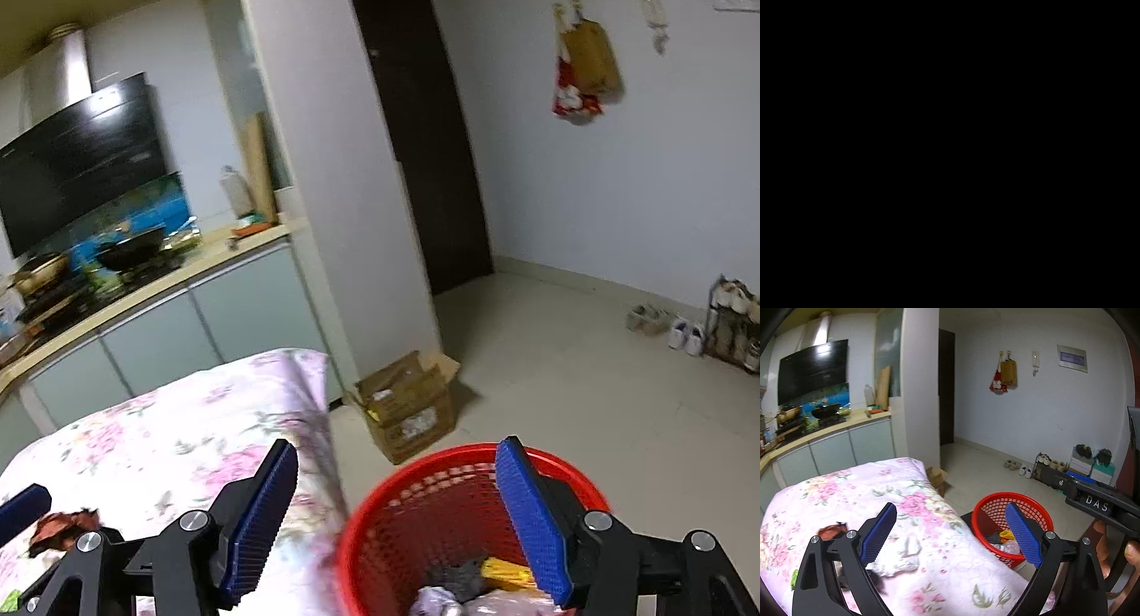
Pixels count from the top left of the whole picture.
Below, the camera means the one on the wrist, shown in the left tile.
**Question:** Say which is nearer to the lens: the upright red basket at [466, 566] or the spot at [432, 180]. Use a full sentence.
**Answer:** Comparing the upright red basket at [466, 566] with the spot at [432, 180], the nearer to the camera is the upright red basket at [466, 566].

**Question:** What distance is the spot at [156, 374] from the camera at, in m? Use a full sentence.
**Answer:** Measured from the camera, the spot at [156, 374] is 1.17m away.

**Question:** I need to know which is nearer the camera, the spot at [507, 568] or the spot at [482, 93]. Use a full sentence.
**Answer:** When the spot at [507, 568] and the spot at [482, 93] are compared by distance to the camera, the closer is the spot at [507, 568].

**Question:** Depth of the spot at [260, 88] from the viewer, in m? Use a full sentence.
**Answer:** The spot at [260, 88] is at a depth of 0.98m.

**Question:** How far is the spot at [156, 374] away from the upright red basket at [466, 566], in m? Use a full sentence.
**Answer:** The spot at [156, 374] and the upright red basket at [466, 566] sit about 1.22m from each other.

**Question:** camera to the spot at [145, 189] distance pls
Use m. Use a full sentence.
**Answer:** Seen from the camera, the spot at [145, 189] lies at a depth of 1.47m.

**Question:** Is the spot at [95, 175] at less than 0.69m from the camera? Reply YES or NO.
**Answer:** NO

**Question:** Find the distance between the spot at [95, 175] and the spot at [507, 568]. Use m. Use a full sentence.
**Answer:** Taking depth into account, the spot at [95, 175] and the spot at [507, 568] are 1.85m apart.

